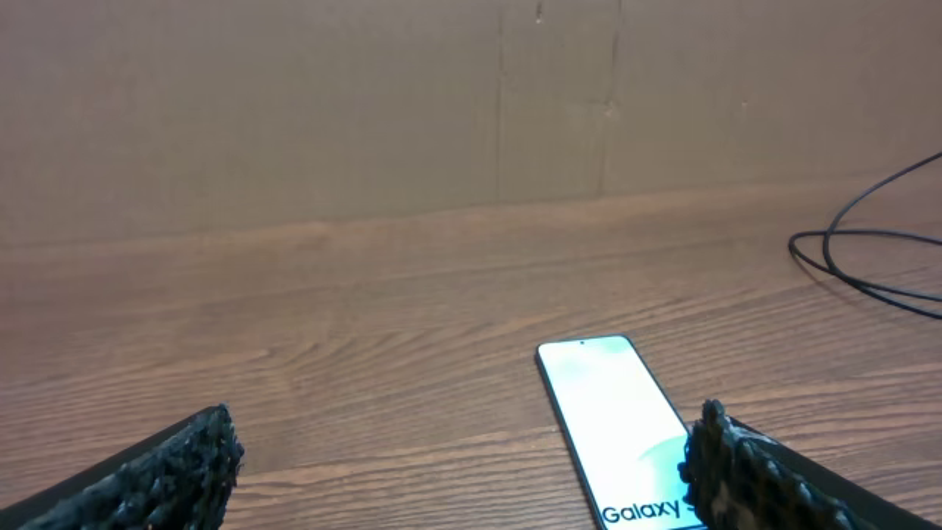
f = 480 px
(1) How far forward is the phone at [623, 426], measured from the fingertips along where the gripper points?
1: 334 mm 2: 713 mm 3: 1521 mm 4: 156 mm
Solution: 4: 156 mm
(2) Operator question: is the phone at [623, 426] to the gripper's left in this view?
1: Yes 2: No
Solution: 2: No
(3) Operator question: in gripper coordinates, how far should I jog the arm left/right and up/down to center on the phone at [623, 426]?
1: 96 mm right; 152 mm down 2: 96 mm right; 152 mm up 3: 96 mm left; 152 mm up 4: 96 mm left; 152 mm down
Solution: 1: 96 mm right; 152 mm down
